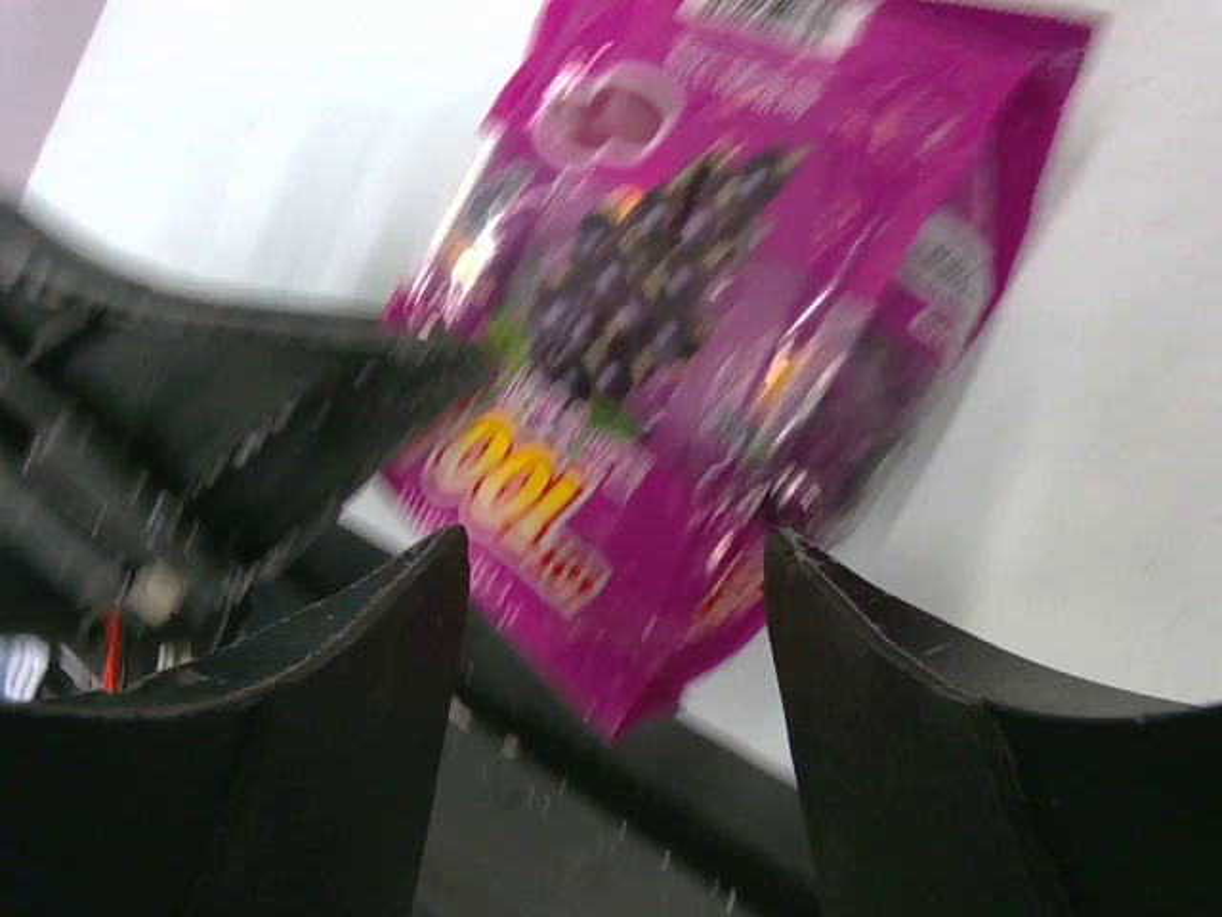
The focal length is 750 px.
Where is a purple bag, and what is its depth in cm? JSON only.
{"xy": [732, 234], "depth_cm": 16.6}
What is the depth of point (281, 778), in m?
0.07
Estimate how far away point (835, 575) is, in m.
0.12
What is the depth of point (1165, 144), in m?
0.18
